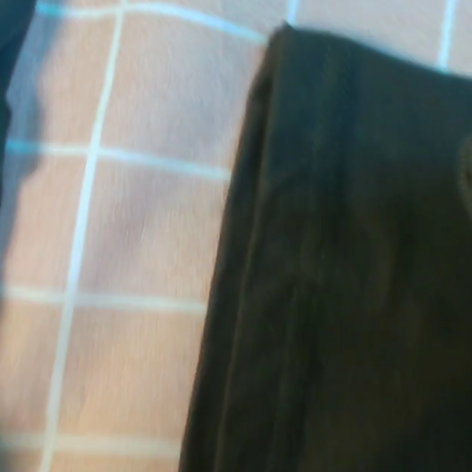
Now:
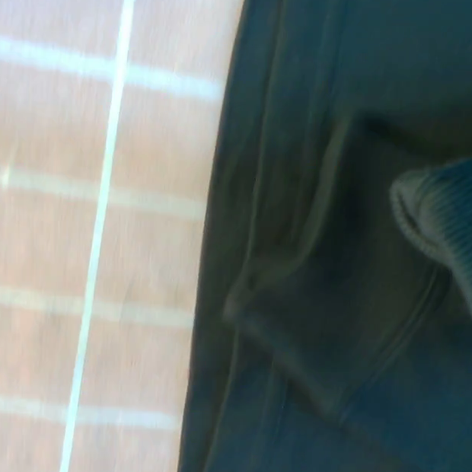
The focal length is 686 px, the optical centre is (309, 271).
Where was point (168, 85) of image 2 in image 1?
out of view
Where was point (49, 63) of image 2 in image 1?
out of view
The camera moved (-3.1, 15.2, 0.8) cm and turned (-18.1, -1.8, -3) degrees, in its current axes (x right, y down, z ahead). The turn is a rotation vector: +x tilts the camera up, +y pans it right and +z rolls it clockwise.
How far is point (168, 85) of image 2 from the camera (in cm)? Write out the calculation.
Match in image 1: out of view, so can't triangulate
Estimated depth ≈ 20.8 cm
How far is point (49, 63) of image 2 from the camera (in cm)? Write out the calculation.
Match in image 1: out of view, so can't triangulate
Estimated depth ≈ 20.1 cm
